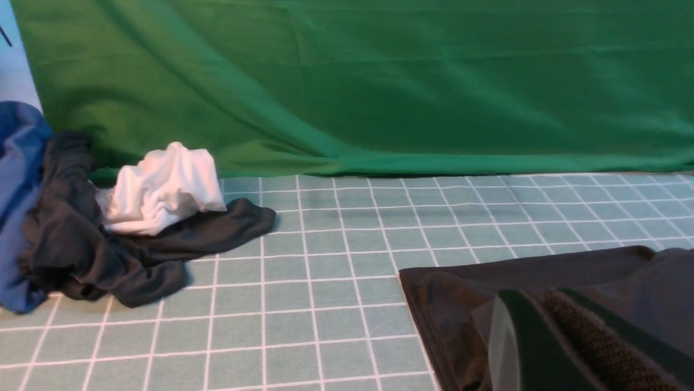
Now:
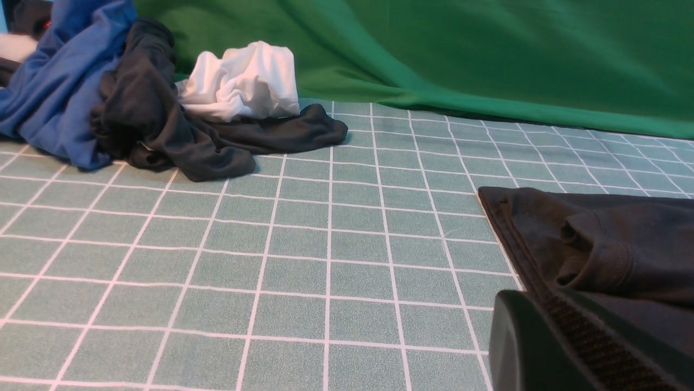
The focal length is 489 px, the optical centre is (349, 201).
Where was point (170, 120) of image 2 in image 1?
[98, 257]
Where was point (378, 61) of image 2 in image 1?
[300, 135]
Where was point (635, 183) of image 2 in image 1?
[540, 238]
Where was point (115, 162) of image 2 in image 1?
[50, 294]
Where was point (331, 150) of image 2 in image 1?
[261, 240]
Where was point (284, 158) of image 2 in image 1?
[216, 260]
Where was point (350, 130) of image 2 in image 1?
[279, 212]
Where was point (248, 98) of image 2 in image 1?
[174, 207]
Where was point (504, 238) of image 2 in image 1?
[422, 330]
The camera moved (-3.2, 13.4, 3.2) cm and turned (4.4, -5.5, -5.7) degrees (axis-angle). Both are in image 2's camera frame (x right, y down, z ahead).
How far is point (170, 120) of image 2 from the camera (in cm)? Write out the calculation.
Match in image 1: (98, 257)
Lens distortion: small
Corrected for the turn = (98, 257) rotated by (-4.4, 5.5, 5.7) degrees = (147, 270)
Parallax in y = 270 - 120 = 150 px
Pixels from centre = 270 - 201 = 69 px
Depth = (focal length * move down - pixels from centre * move ahead) / parallax = (489 * 13.4 - 69 * 3.2) / 150 = (6552.6 - 220.8) / 150 = 6331.8 / 150 = 42.2 cm
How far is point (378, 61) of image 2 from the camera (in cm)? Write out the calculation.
Match in image 1: (300, 135)
Lens distortion: small
Corrected for the turn = (300, 135) rotated by (-4.4, 5.5, 5.7) degrees = (352, 171)
Parallax in y = 171 - 61 = 110 px
Pixels from centre = 171 - 201 = -30 px
Depth = (focal length * move down - pixels from centre * move ahead) / parallax = (489 * 13.4 - (-30) * 3.2) / 110 = (6552.6 - (-96)) / 110 = 6648.6 / 110 = 60.4 cm
